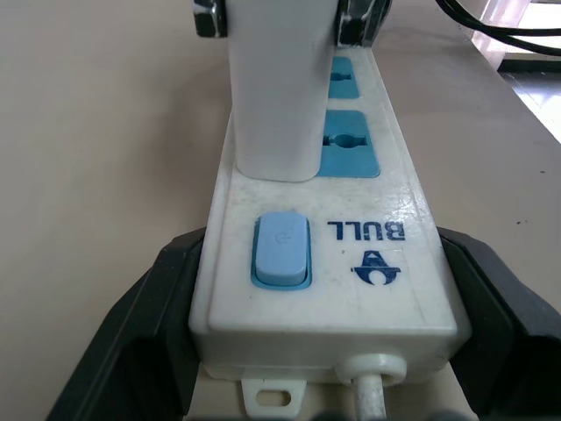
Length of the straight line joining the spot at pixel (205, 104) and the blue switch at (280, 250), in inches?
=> They're about 4.6 in apart.
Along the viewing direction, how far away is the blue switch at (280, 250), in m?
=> Estimated at 0.076 m.
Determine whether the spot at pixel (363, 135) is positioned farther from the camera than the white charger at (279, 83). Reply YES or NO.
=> YES
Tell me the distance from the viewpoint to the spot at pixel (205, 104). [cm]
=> The spot at pixel (205, 104) sits about 16.9 cm away.
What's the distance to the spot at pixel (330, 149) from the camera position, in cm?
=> That's 10.6 cm.
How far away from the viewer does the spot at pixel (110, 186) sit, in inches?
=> Roughly 5.1 in.
